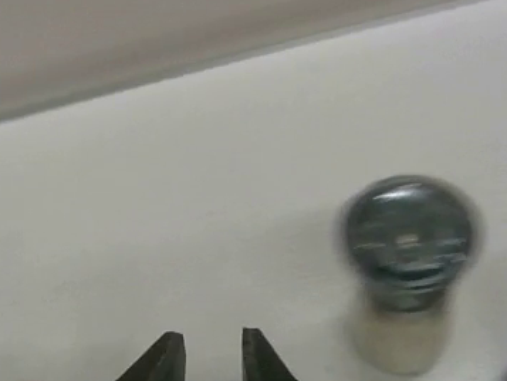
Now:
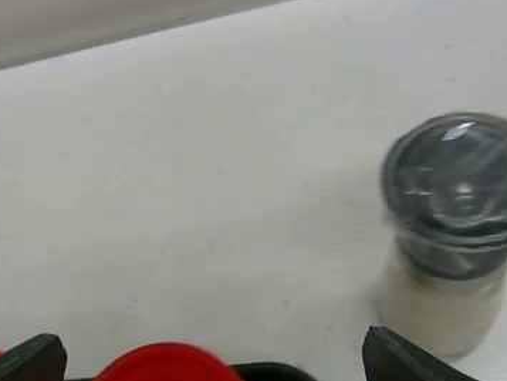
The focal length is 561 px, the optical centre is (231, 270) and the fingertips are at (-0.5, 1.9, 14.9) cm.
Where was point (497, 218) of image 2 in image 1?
[433, 264]
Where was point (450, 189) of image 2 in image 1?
[396, 240]
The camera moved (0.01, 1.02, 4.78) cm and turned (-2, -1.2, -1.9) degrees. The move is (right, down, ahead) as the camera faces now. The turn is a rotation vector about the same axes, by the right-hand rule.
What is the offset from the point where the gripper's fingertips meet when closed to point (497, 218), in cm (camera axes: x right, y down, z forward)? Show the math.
In image 1: (433, 264)
Lens distortion: small
Corrected for the turn = (433, 264) rotated by (2, 1.2, 1.9) degrees = (447, 251)
Disparity in x = 447 - 497 = -50 px
Pixels from centre = 447 - 231 = 216 px
Depth = (focal length * move right - pixels from centre * move ahead) / disparity = (561 * 0.01 - 216 * 4.78) / (-50) = (5.61 - 1032.48) / (-50) = -1026.87 / (-50) = 20.5 cm
Right of the camera = (x - centre x) * depth / focal length = (497 - 231) * 20.5 / 561 = 9.7 cm
Down from the camera = (y - centre y) * depth / focal length = (218 - 270) * 20.5 / 561 = -1.9 cm
From the fingertips = (right, down, depth) - fingertips = (9.7, -1.9, 20.5) - (-0.5, 1.9, 14.9) = (10.2, -3.8, 5.6) cm
Between the fingers? no
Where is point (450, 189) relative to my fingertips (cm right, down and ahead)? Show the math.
In image 1: (396, 240)
Lens distortion: small
Corrected for the turn = (396, 240) rotated by (2, 1.2, 1.9) degrees = (410, 226)
Disparity in x = 410 - 450 = -40 px
Pixels from centre = 410 - 231 = 179 px
Depth = (focal length * move right - pixels from centre * move ahead) / disparity = (561 * 0.01 - 179 * 4.78) / (-40) = (5.61 - 855.62) / (-40) = -850.01 / (-40) = 21.3 cm
Right of the camera = (x - centre x) * depth / focal length = (450 - 231) * 21.3 / 561 = 8.3 cm
Down from the camera = (y - centre y) * depth / focal length = (189 - 270) * 21.3 / 561 = -3.1 cm
From the fingertips = (right, down, depth) - fingertips = (8.3, -3.1, 21.3) - (-0.5, 1.9, 14.9) = (8.8, -5.0, 6.4) cm
Between the fingers? no
